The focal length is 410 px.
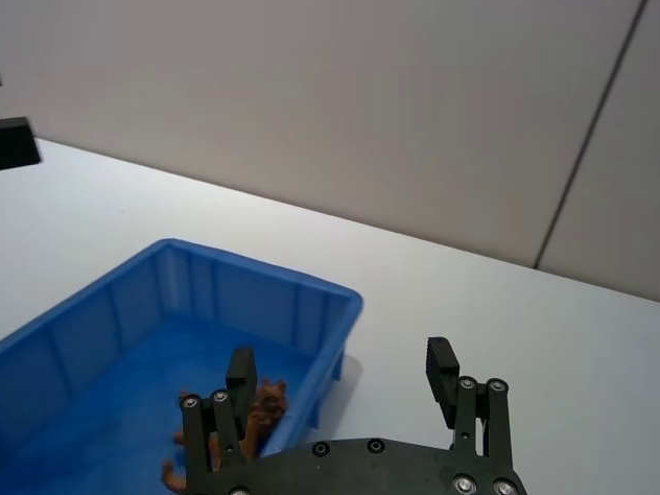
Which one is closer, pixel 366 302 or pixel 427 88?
pixel 366 302

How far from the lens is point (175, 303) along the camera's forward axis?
35.9 cm

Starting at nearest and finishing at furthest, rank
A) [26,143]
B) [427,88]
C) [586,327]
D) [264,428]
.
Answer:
[26,143] → [264,428] → [586,327] → [427,88]

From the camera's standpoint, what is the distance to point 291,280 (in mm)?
311

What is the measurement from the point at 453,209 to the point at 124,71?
1.638 ft

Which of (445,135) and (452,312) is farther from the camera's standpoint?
(445,135)

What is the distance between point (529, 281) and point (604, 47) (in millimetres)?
242

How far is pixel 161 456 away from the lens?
253mm

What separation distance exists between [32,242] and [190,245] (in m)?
0.24

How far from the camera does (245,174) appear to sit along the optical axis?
0.60 meters

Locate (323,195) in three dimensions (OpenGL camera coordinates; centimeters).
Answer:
(-0.9, 7.1, -57.0)

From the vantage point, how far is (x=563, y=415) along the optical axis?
12.35 inches

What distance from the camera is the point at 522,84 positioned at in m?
0.42

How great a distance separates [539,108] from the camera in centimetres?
42.5

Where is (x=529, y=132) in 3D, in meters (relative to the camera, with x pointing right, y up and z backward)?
(0.214, 0.123, -0.438)

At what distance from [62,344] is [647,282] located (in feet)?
1.86

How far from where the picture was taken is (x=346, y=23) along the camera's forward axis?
45.7 centimetres

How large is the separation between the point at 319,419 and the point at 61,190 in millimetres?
487

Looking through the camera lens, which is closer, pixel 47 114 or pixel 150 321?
pixel 150 321

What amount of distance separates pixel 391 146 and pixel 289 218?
15.9 centimetres

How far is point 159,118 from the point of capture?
1.986 feet

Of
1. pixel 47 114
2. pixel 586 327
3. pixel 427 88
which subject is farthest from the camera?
pixel 47 114

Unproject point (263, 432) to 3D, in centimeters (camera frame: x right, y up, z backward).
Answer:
(-4.2, -11.7, -25.7)
